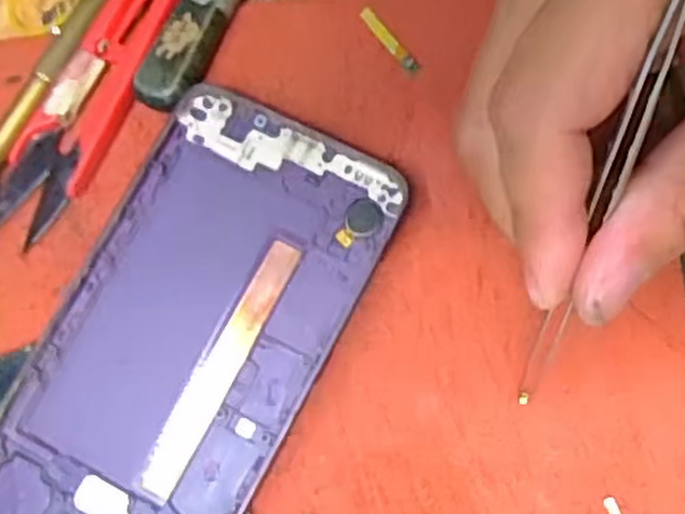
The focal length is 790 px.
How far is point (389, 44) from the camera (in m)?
0.236
